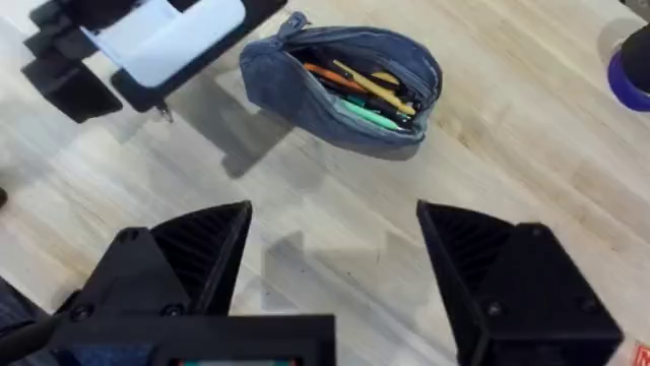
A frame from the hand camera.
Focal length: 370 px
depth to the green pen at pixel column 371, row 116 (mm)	420
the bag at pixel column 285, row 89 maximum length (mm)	229
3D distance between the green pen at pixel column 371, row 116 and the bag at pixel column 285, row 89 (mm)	100
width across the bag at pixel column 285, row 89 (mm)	131
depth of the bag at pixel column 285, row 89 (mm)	414
